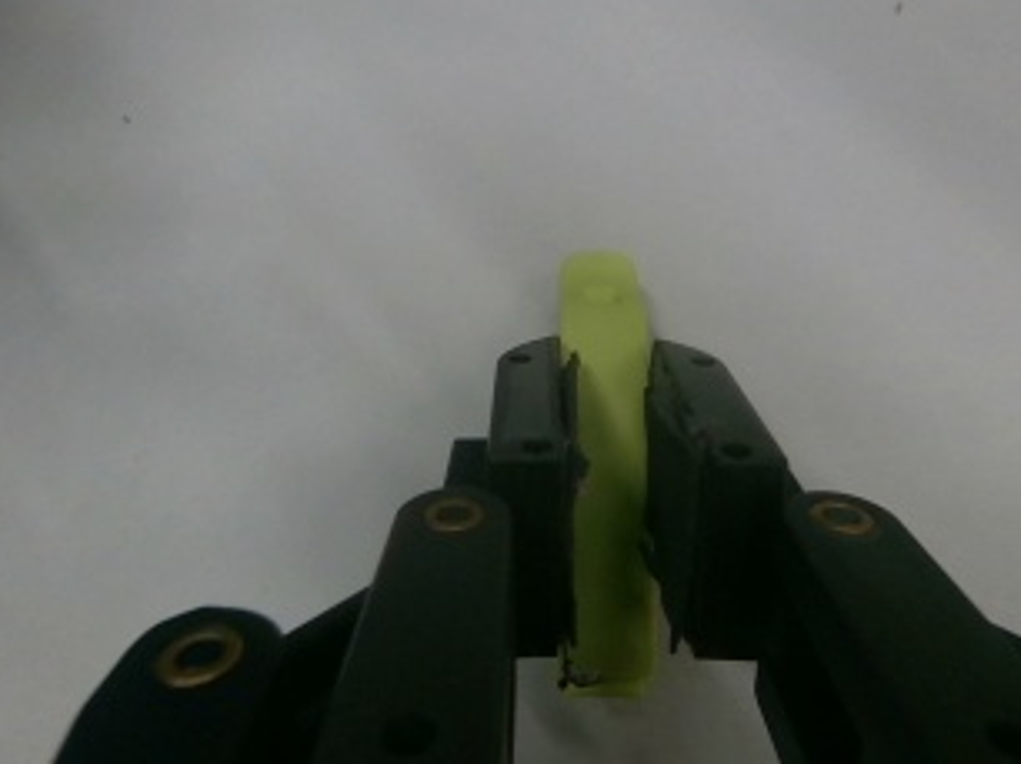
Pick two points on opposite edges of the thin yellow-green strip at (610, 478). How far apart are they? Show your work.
Actual size ≈ 5.9 cm
Opposite edges: (610, 251), (610, 695)
Size in the image = 695 - 251 = 444 px
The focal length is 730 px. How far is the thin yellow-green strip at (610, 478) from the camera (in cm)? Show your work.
Distance = focal length × actual size / size in the image = 730 × 5.9 / 444 = 9.7 cm
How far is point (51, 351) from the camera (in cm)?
12.5
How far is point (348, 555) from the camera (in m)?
0.112
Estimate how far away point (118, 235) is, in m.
0.134
